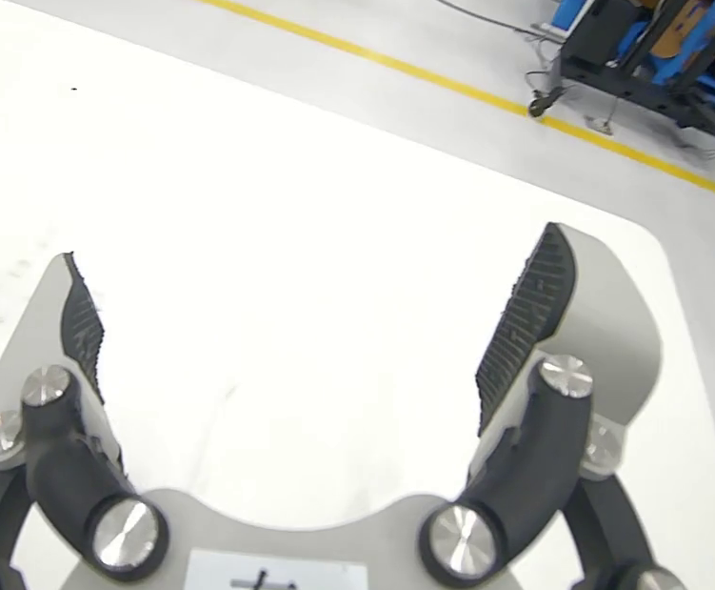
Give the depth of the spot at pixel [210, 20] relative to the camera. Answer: approximately 5.3 ft
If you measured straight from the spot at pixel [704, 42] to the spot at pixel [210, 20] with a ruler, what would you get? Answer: approximately 6.6 ft
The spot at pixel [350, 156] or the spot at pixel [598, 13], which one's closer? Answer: the spot at pixel [350, 156]
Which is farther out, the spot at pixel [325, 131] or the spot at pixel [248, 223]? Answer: the spot at pixel [325, 131]
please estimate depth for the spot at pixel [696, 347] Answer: approximately 4.7 ft
